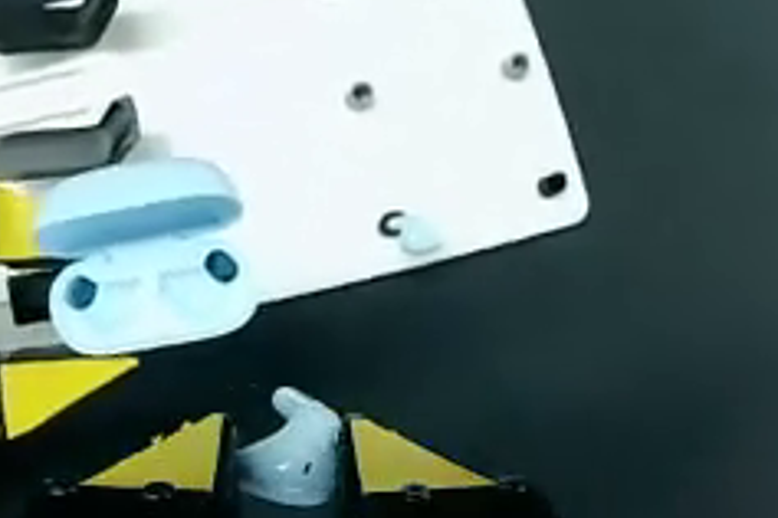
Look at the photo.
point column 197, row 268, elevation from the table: 14.8 cm.
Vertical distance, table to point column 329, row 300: 0.0 cm.
